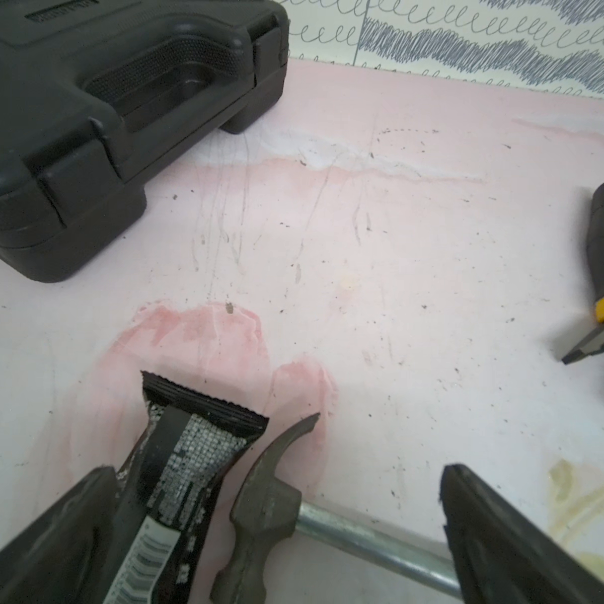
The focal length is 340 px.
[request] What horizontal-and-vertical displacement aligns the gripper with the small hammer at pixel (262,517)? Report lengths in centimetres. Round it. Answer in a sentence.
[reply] Adjust 1 cm to the left and 3 cm down.
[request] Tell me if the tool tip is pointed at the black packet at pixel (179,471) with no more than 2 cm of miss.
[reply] No.
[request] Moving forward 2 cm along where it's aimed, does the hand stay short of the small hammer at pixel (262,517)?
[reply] No.
